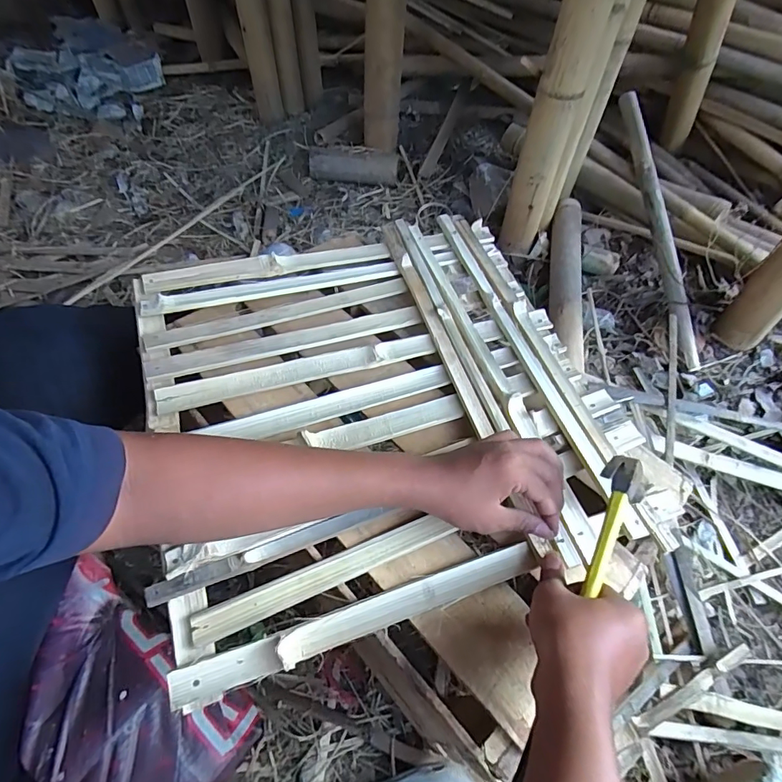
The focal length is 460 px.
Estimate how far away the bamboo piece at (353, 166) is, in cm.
135.2
